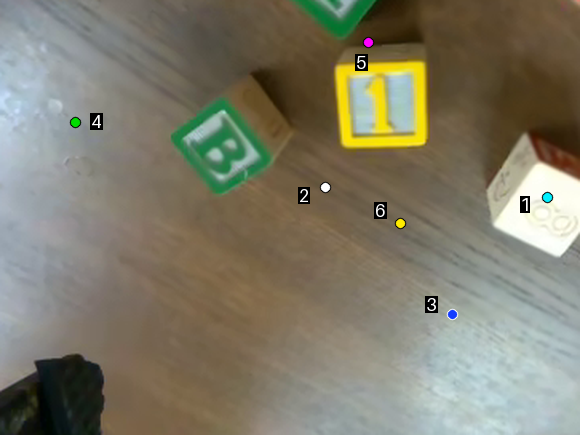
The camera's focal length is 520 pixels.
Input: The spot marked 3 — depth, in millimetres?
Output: 247
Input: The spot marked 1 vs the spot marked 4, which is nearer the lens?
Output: spot marked 1
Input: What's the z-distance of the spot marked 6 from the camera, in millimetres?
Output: 230
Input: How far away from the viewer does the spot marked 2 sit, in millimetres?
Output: 231
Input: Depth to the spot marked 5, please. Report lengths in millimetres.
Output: 195
